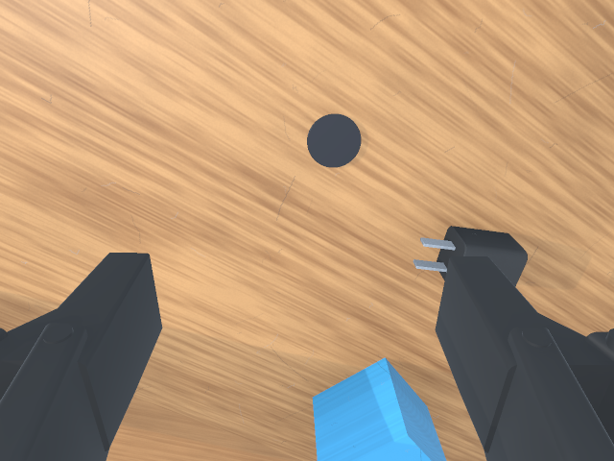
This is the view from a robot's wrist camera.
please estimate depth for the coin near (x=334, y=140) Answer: 7.9 inches.
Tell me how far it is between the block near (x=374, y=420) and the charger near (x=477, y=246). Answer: 4.3 inches.
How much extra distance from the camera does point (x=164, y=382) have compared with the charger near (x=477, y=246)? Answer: 2.4 inches.
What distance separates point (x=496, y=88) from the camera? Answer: 7.7 inches.
